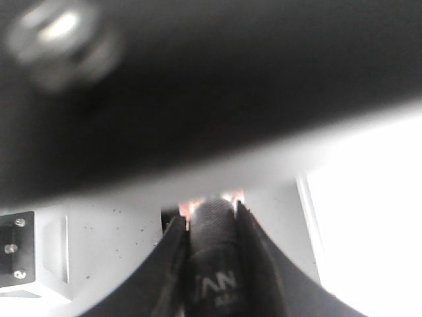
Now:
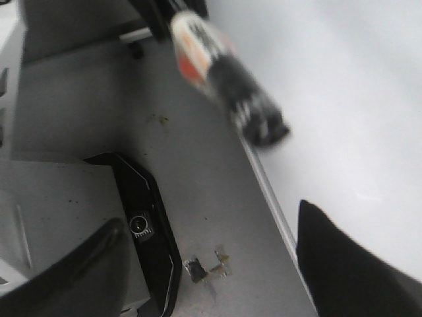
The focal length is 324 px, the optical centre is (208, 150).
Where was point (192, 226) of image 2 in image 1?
hidden
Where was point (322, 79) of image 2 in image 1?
[416, 173]
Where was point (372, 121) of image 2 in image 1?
out of view
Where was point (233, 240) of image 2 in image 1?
hidden
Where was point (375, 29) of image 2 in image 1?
out of view
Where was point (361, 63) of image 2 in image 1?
out of view
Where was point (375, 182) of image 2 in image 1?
out of view
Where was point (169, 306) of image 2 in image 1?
out of view
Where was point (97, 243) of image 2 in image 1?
on the gripper
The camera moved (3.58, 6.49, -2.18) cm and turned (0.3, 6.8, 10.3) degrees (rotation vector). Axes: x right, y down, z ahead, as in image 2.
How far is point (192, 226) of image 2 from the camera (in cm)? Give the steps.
Same point in image 1: hidden, so can't triangulate
Depth: about 104.3 cm
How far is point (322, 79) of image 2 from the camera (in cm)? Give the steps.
Same point in image 1: (416, 173)
Lens distortion: small
With the camera's turn undone = (416, 173) rotated by (-0.3, -6.8, -10.3) degrees = (366, 141)
Parallax in y = 141 - 79 = 62 px
Pixels from centre = 141 - 150 = -9 px
Depth = (focal length * move down - pixels from centre * move ahead) / parallax = (324 * 6.49 - (-9) * (-2.18)) / 62 = (2102.76 - 19.62) / 62 = 2083.14 / 62 = 33.6 cm
